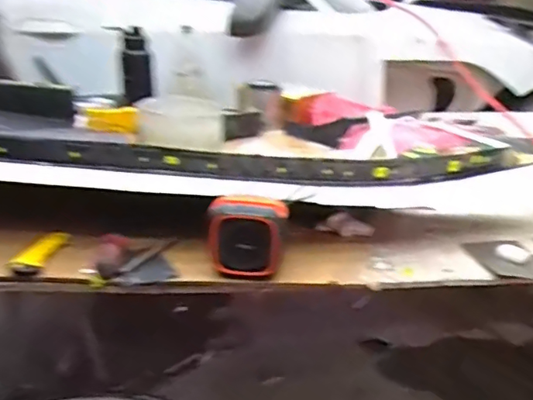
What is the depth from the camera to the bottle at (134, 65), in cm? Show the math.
Opposite edges: (133, 26), (137, 101)
True span across the view ≈ 21.4 cm
Apparent span = √((137 - 133)² + (101 - 26)²) = 75 px
Focal length ≈ 530 px
Distance from the camera = focal length · true span / apparent span = 530 · 21.4 / 75 = 151.2 cm
